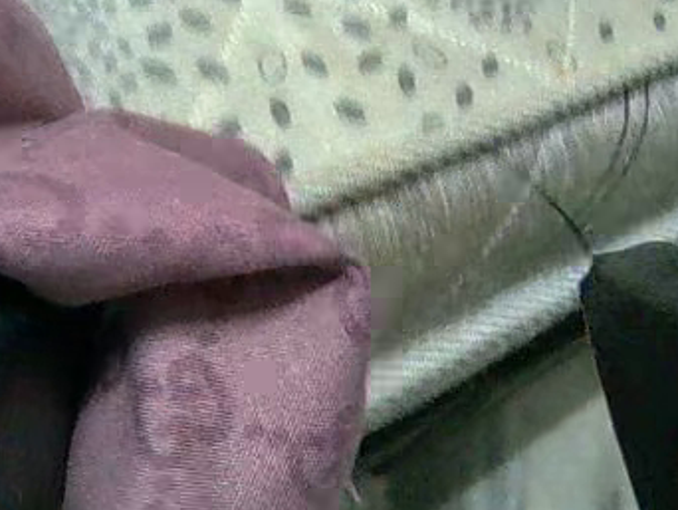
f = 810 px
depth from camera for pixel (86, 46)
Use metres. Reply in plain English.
Pixel (86, 46) lies at roughly 0.203 metres from the camera.
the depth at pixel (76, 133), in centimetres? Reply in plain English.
Seen from the camera, pixel (76, 133) lies at a depth of 9.0 centimetres.
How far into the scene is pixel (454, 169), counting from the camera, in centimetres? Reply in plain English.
In this image, the depth of pixel (454, 169) is roughly 22.8 centimetres.
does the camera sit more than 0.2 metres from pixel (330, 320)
no
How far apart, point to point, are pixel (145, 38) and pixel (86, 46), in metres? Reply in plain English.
The segment joining pixel (145, 38) and pixel (86, 46) has a length of 0.016 metres.
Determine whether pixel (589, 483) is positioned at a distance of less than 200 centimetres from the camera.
yes
